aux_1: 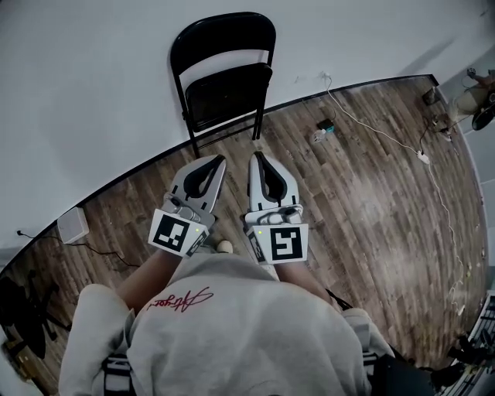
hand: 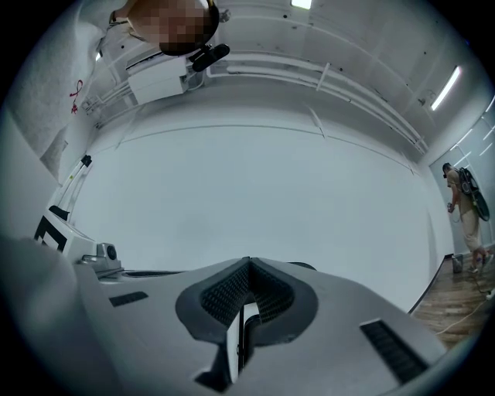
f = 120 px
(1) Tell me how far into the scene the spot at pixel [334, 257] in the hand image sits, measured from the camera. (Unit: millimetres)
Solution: ~580mm
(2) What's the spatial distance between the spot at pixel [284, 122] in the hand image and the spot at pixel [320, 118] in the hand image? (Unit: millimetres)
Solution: ~595mm
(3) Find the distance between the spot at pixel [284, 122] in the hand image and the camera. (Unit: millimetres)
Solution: ~1047mm
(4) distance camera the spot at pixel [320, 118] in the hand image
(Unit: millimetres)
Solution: ~1155mm
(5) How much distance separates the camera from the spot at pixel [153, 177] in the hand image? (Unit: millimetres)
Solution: ~755mm
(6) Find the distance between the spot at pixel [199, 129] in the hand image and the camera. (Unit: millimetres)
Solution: ~973mm
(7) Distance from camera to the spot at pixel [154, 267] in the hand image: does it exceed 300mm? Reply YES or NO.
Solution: YES
